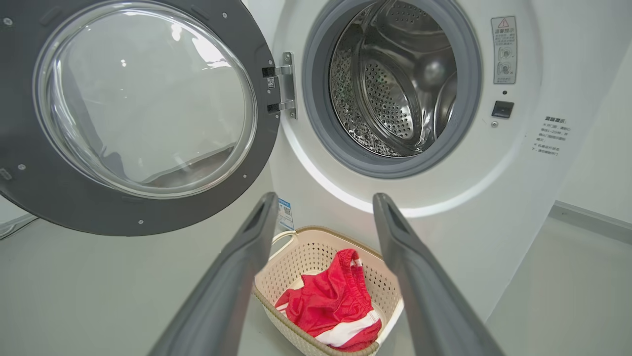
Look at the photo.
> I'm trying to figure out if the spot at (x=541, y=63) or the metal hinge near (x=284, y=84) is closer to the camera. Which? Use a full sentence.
Out of the spot at (x=541, y=63) and the metal hinge near (x=284, y=84), closest to the camera is the spot at (x=541, y=63).
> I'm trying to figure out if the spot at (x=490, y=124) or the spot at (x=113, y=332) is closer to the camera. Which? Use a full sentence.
Out of the spot at (x=490, y=124) and the spot at (x=113, y=332), closest to the camera is the spot at (x=490, y=124).
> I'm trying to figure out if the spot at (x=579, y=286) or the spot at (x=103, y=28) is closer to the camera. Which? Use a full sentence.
Out of the spot at (x=579, y=286) and the spot at (x=103, y=28), closest to the camera is the spot at (x=103, y=28).
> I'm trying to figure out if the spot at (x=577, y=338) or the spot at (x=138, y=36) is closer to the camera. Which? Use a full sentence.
Out of the spot at (x=577, y=338) and the spot at (x=138, y=36), closest to the camera is the spot at (x=138, y=36).
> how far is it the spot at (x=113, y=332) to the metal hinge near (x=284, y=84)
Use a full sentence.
The actual distance between the spot at (x=113, y=332) and the metal hinge near (x=284, y=84) is close to 64.4 cm.
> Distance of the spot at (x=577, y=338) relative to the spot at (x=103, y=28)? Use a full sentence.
The vector from the spot at (x=103, y=28) to the spot at (x=577, y=338) has a length of 97.2 cm.
